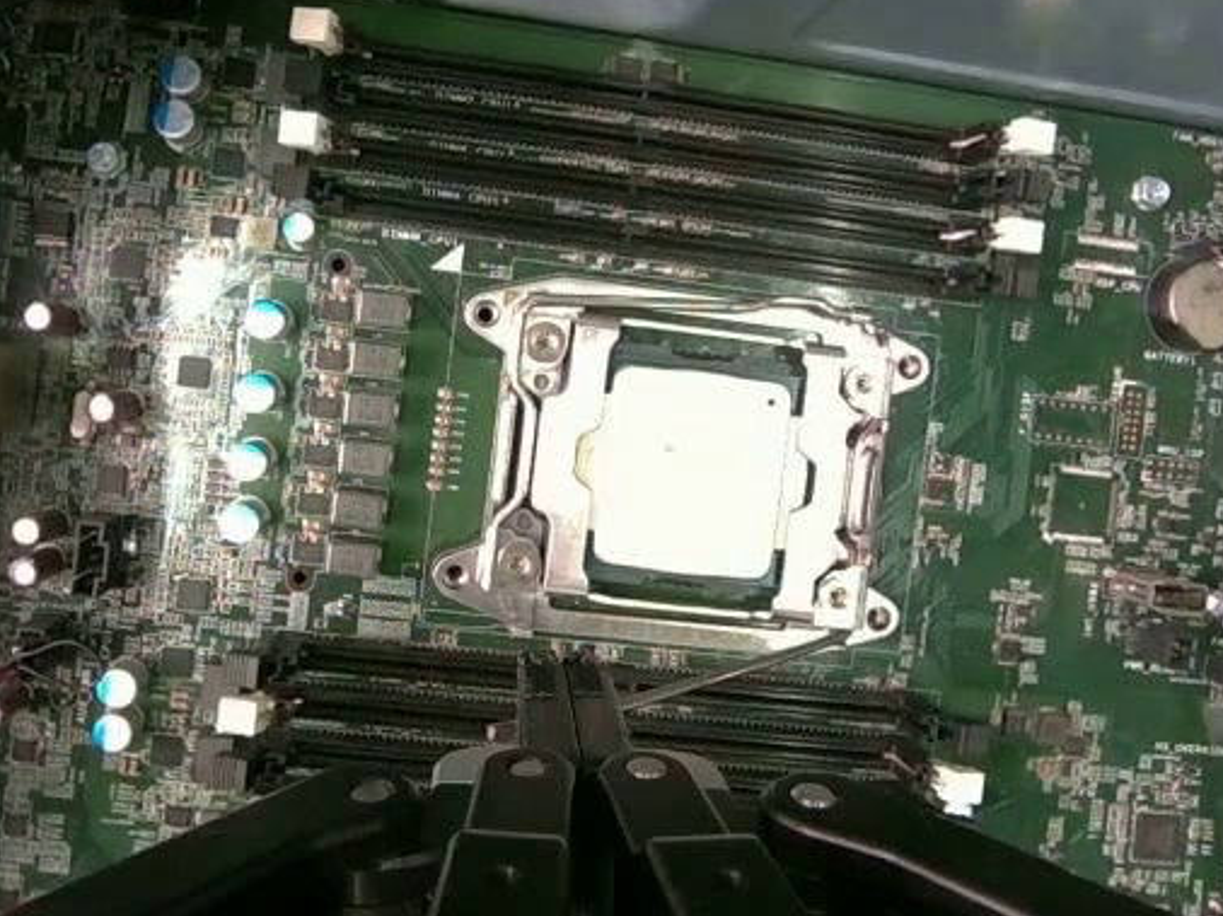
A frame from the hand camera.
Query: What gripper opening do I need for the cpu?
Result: 4.3 cm.
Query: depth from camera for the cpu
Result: 20.3 cm.
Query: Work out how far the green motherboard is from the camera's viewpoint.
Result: 21.9 cm.
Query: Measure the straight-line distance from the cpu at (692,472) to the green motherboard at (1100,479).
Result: 9.9 cm.
